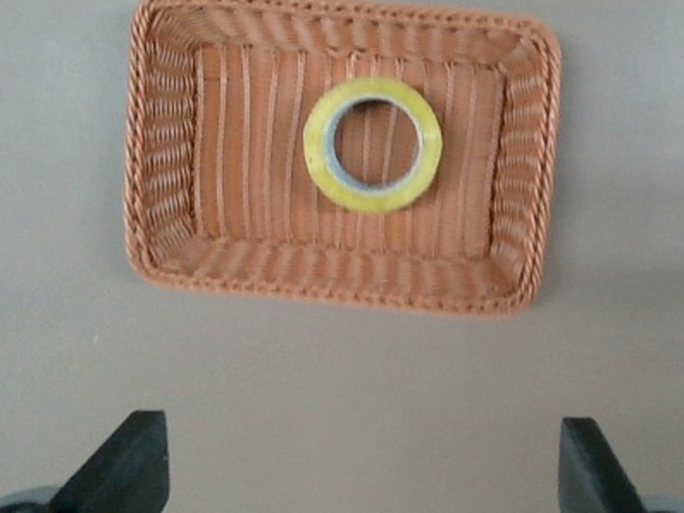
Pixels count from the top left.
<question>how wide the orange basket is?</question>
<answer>0.241 meters</answer>
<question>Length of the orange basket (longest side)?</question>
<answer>0.344 meters</answer>
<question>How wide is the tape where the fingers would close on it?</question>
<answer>0.113 meters</answer>
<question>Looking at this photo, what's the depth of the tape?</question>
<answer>0.553 meters</answer>
